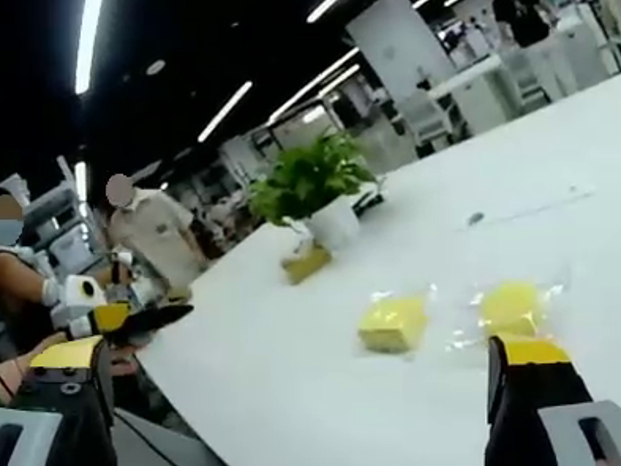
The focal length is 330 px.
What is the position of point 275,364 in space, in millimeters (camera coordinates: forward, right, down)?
(609, -65, 255)

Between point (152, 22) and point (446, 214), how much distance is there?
327.7 centimetres

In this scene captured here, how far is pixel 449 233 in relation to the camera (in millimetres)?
651

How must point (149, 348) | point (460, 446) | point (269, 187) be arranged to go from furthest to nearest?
point (149, 348) → point (269, 187) → point (460, 446)

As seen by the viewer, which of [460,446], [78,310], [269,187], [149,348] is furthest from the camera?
[149,348]

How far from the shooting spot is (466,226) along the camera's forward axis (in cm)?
62.1

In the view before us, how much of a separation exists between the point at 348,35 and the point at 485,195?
585.7 centimetres

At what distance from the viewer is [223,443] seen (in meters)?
0.45

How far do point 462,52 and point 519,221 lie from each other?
5608 millimetres

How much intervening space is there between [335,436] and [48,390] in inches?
15.05

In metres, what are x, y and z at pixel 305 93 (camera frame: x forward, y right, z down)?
(5.524, -0.072, -2.438)

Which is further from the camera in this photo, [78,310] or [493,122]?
[493,122]

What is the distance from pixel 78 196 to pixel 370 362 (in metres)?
2.54

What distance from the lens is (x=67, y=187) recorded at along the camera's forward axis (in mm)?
1935

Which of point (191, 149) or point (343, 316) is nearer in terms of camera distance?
point (343, 316)

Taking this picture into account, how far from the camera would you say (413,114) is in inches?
133.83

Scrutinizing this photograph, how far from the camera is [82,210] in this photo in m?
2.23

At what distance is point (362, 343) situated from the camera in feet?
1.69

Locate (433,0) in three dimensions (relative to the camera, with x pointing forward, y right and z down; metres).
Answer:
(4.704, 2.320, -4.144)

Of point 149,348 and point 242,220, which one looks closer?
point 149,348

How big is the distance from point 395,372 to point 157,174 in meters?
6.30

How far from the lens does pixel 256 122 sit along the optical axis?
5696mm

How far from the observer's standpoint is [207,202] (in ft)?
19.53
